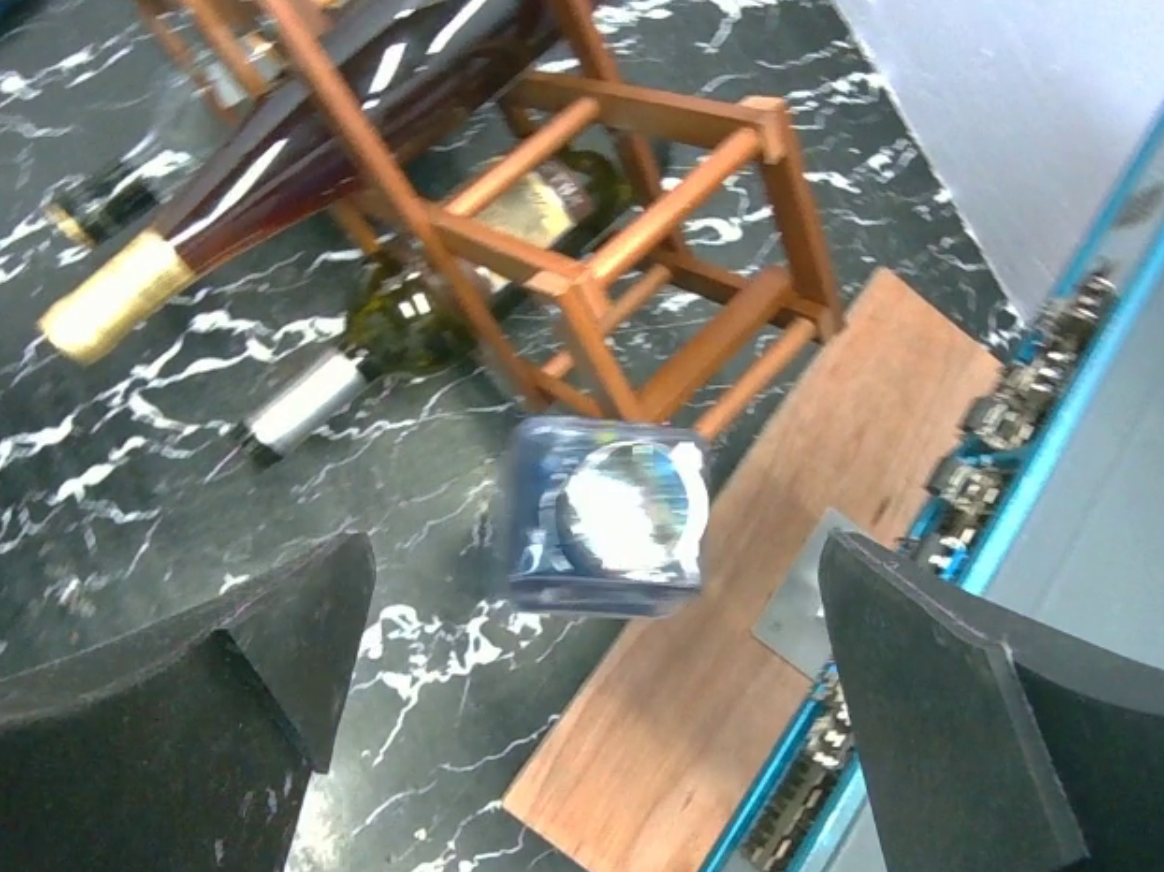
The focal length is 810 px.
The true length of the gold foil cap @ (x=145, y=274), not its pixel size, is 0.067 metres.
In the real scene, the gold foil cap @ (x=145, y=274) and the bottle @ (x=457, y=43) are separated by 0.177 metres, point to point.
